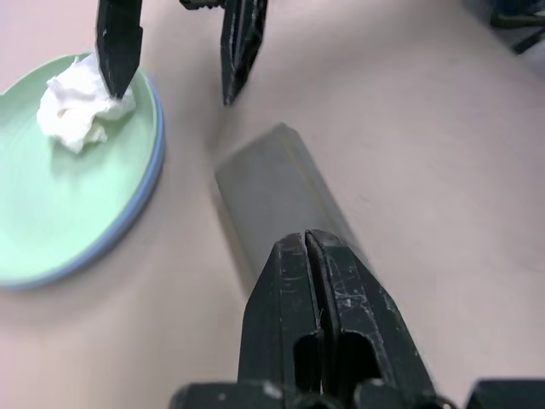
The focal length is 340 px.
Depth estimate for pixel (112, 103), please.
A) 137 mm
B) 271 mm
B
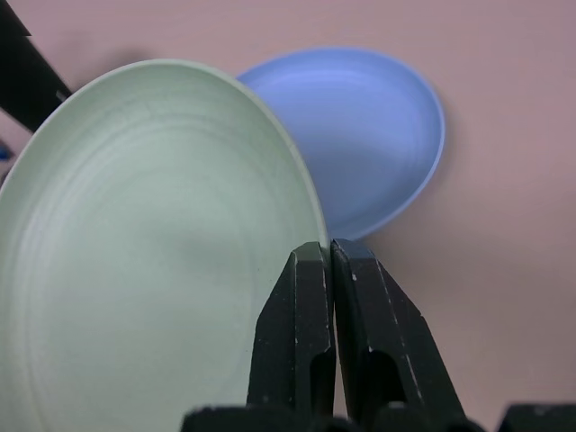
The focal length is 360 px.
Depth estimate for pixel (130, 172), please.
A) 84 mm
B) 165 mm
B
